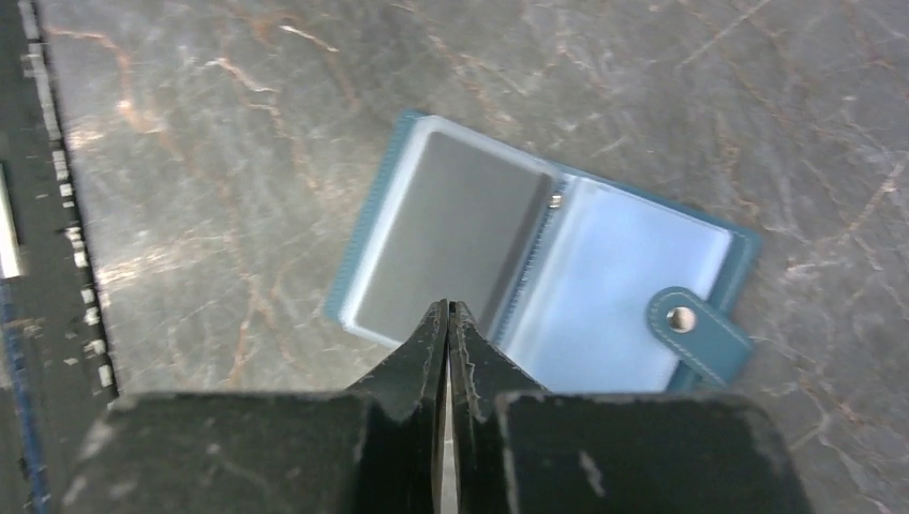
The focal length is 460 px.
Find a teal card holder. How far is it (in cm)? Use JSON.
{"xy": [569, 254], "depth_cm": 18.7}
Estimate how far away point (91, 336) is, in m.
0.256
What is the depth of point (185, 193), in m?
0.243
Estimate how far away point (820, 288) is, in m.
0.176
